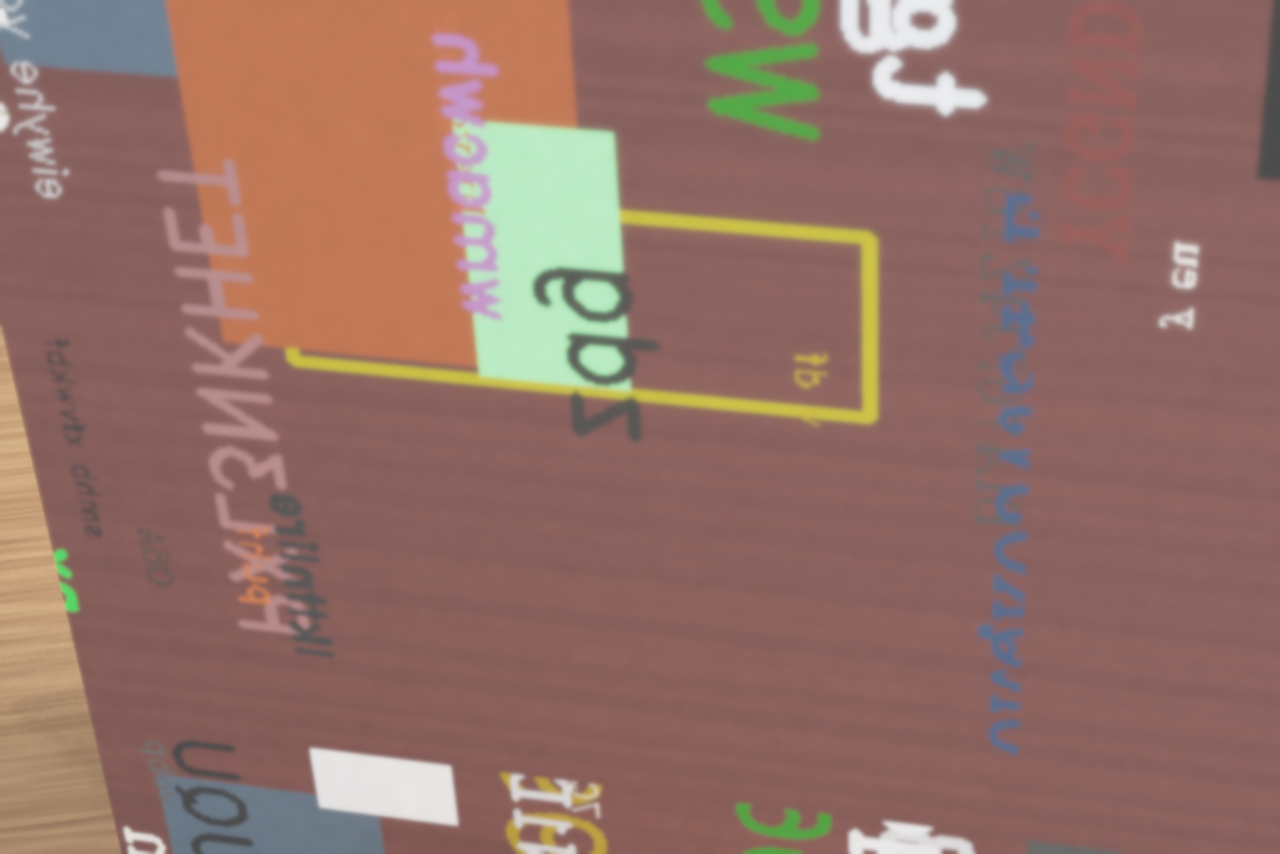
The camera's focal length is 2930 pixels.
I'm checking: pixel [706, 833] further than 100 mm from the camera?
yes
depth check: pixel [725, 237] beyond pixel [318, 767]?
no
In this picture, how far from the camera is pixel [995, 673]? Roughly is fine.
240 mm
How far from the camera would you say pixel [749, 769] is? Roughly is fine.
253 mm
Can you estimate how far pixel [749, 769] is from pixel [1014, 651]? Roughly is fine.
28 mm
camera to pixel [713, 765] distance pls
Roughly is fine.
254 mm
